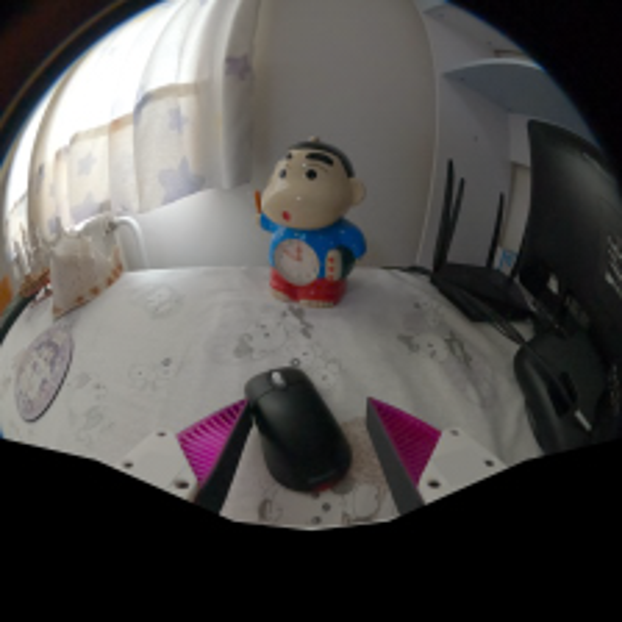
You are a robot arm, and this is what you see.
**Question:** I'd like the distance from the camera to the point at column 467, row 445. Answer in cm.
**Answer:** 7.9 centimetres

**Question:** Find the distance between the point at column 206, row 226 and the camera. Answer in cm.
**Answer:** 62.3 centimetres

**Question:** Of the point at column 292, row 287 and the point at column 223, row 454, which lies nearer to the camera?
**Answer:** the point at column 223, row 454

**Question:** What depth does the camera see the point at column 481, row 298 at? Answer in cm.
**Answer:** 33.7 centimetres

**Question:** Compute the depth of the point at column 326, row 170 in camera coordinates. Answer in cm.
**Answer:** 23.7 centimetres

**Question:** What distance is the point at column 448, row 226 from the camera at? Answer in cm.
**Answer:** 34.7 centimetres

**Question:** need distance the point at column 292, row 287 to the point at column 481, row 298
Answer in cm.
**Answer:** 31.4 centimetres

